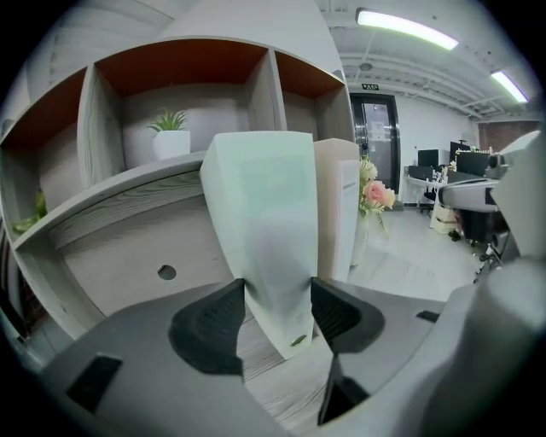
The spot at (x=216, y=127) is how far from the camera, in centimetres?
~24.4 centimetres

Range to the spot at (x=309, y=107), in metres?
~0.350 metres

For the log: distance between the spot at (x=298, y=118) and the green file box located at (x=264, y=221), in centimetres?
~42.4 centimetres

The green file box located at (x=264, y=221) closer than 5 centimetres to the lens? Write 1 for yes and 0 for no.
0

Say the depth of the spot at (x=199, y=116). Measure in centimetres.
~21.7 centimetres

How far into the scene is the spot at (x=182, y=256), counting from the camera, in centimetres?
~27.1 centimetres

